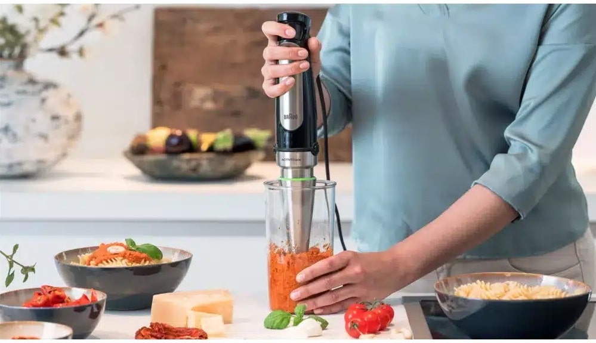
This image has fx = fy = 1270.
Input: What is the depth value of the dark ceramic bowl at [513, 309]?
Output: 4.7 feet
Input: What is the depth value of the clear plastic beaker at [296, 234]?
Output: 5.3 feet
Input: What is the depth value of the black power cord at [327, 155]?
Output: 5.6 feet
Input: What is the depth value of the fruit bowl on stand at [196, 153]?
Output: 8.8 feet
